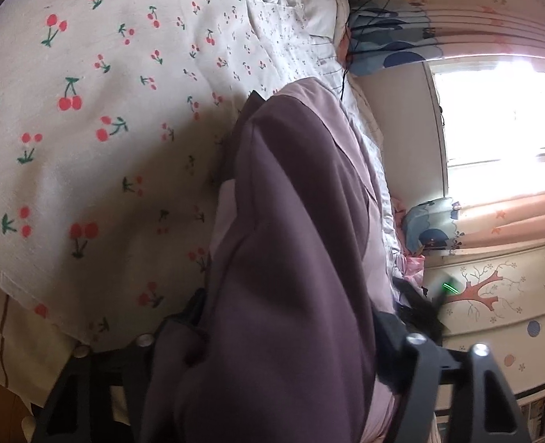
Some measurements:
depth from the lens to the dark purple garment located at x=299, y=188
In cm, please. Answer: Estimated at 10.2 centimetres.
